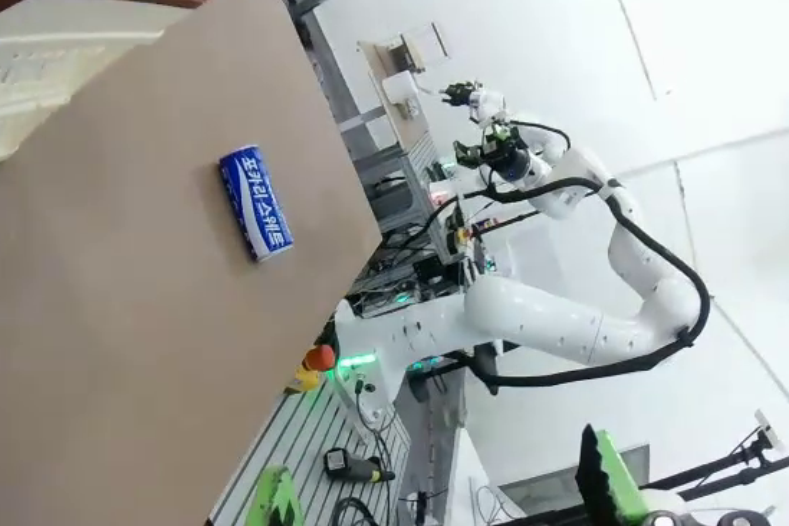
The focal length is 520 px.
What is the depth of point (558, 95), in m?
3.940
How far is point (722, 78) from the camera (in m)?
3.584
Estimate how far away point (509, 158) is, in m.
1.021
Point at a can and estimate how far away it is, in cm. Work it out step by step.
Location: (256, 204)
Edge pixels: (232, 211), (274, 195)
Size in the image = √((274 − 232)² + (211 − 195)²) = 45 px
Physical size ≈ 5.3 cm
Depth = focal length × physical size ÷ size in the image = 520 × 5.3 ÷ 45 = 61.2 cm
